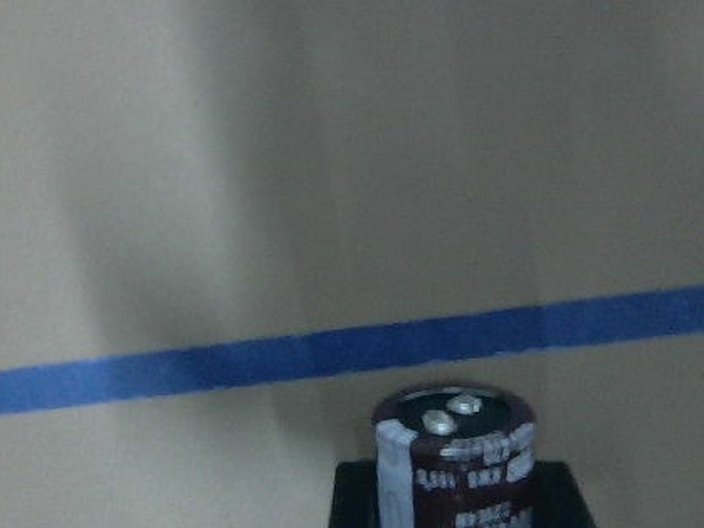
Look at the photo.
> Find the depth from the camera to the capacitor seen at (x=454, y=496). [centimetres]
13.9
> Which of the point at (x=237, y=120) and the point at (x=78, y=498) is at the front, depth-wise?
point at (x=237, y=120)
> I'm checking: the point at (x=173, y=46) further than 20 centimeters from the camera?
nope
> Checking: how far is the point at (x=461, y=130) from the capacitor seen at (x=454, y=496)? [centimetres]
6.9
